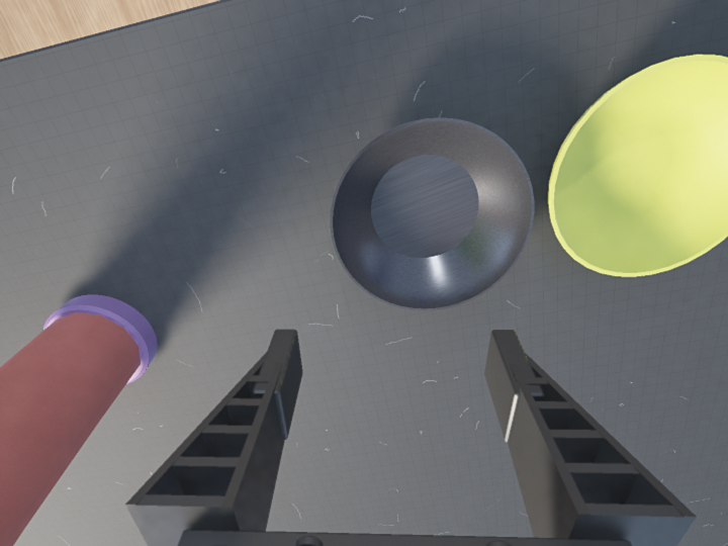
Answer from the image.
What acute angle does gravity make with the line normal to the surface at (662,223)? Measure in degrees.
39°

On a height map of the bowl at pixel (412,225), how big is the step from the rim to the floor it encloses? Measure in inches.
1.3 inches

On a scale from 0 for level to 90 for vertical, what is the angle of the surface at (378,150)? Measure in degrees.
53°

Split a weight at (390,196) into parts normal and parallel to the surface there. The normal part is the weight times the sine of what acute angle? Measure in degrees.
90°

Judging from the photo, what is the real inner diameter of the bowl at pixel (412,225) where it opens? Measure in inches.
5.4 inches

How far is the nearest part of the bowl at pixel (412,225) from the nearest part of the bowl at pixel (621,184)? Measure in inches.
0.4 inches

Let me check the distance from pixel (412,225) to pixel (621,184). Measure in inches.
6.3 inches

